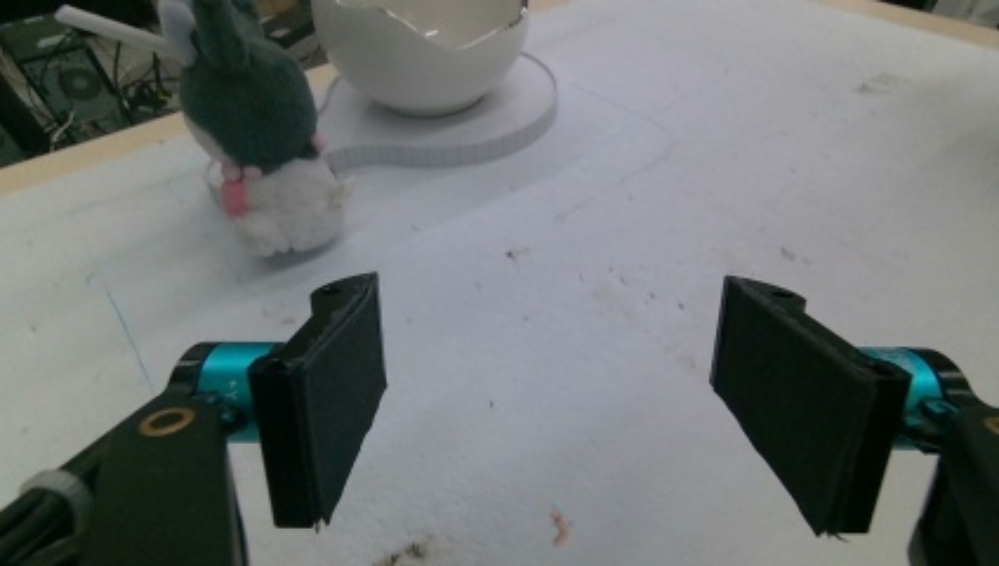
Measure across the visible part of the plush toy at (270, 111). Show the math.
Real size ≈ 5.4 cm
Edge pixels: (197, 138), (312, 97)
Apparent size = √((312 - 197)² + (138 - 97)²) = 122 px
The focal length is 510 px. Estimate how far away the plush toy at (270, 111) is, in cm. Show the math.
Depth = focal length × real size / apparent size = 510 × 5.4 / 122 = 22.6 cm
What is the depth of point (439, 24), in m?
0.36
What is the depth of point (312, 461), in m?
0.07
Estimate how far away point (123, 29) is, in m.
0.23
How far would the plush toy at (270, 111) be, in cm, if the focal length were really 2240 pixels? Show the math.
Depth = focal length × real size / apparent size = 2240 × 5.4 / 122 = 99.1 cm
